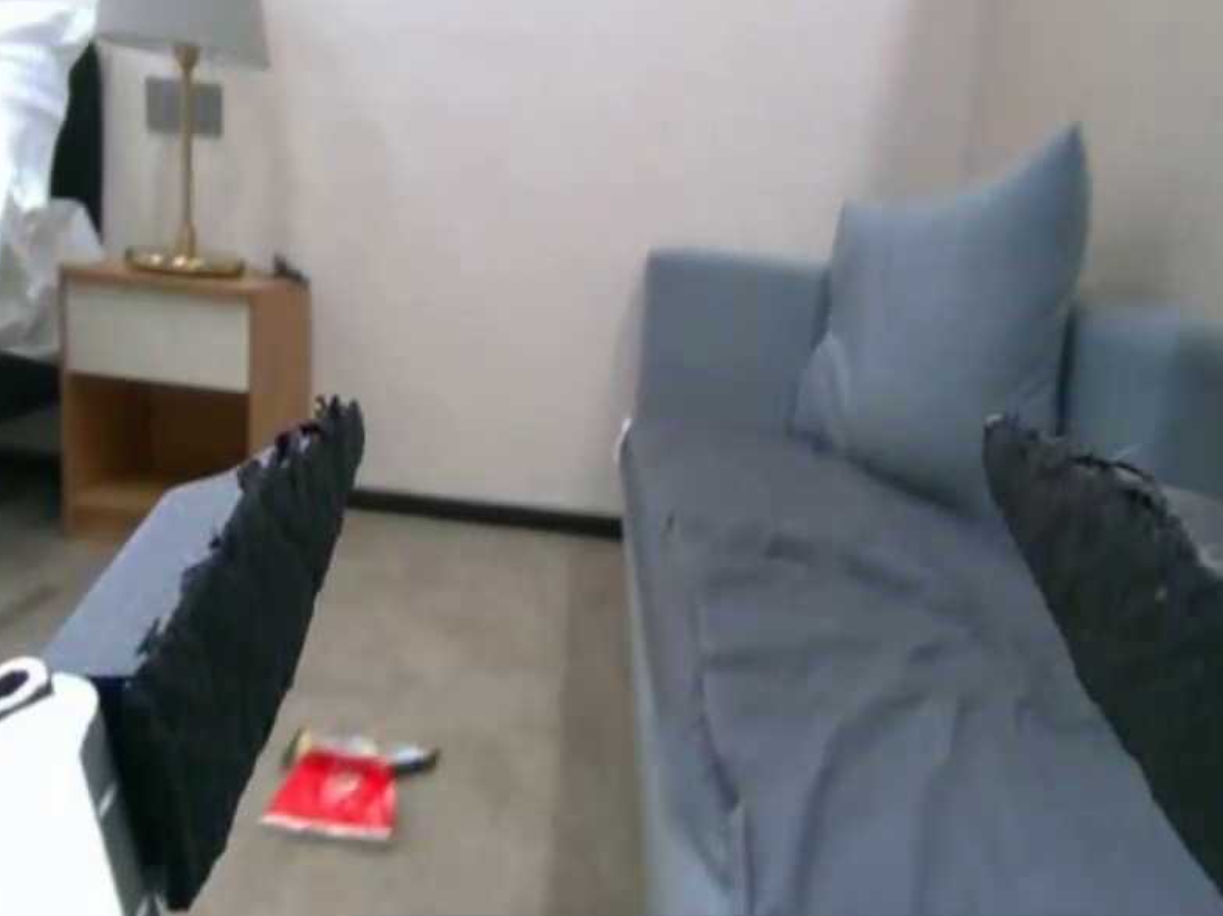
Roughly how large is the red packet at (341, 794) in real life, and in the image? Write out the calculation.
True size ≈ 15.2 cm
Endpoints: (280, 787), (394, 801)
Size in the image = √((394 - 280)² + (801 - 787)²) = 115 px
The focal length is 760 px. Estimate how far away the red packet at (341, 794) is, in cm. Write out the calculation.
Distance = focal length · true size / size in the image = 760 · 15.2 / 115 = 100.5 cm
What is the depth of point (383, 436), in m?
1.932
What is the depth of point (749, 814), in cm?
50.3
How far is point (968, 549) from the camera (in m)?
1.062
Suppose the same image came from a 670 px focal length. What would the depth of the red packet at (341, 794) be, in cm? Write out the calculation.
Distance = focal length · true size / size in the image = 670 · 15.2 / 115 = 88.6 cm
